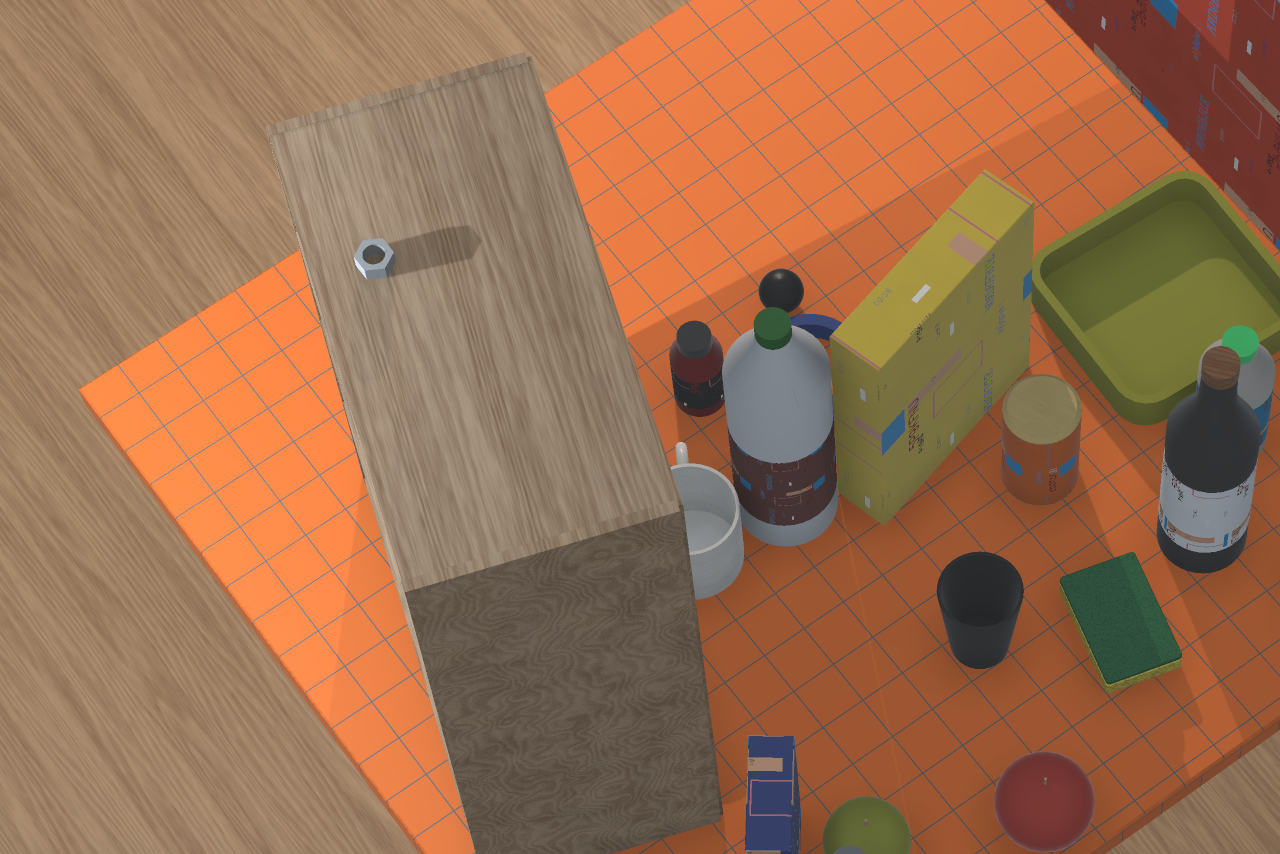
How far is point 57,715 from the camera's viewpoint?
4481mm

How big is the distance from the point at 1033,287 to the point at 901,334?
32.7cm

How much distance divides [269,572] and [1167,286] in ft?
2.692

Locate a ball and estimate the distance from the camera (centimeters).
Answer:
(781,290), 361.7 centimeters

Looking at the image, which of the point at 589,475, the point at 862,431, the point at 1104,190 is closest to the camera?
the point at 589,475

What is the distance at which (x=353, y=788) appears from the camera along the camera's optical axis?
14.493 feet

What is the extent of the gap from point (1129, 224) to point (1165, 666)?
1.414 feet

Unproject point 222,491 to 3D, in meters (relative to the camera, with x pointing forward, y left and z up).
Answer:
(3.605, 0.362, -0.056)

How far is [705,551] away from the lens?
345.0 centimetres

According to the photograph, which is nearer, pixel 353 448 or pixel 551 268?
pixel 551 268

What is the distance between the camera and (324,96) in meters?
4.828

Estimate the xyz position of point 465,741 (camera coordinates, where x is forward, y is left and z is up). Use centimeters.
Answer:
(315.3, 13.2, -23.9)

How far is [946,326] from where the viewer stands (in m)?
3.369

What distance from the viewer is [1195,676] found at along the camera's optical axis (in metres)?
3.461

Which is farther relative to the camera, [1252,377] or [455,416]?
[1252,377]

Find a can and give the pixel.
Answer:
[1040, 439]

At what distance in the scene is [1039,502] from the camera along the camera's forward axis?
3535 millimetres

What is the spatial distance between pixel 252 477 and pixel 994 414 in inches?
25.42

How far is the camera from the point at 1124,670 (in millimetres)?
3442
